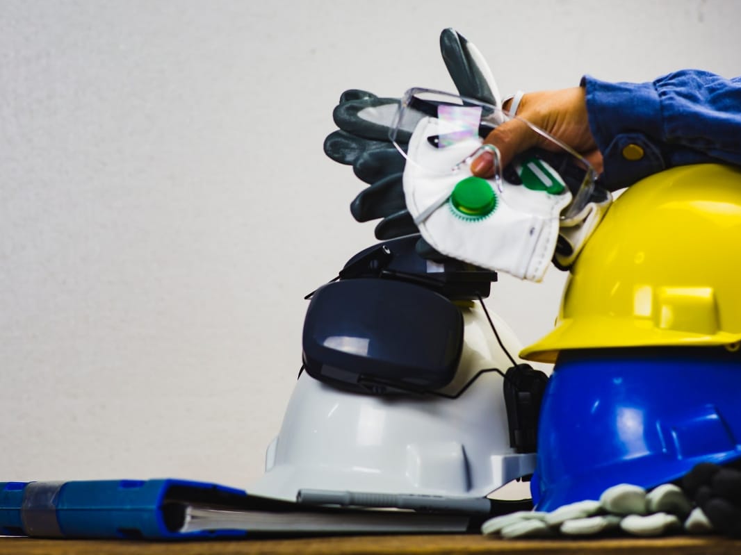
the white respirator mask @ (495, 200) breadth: 5 inches
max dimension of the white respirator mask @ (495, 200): 7 inches
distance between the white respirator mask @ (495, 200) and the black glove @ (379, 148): 6 inches
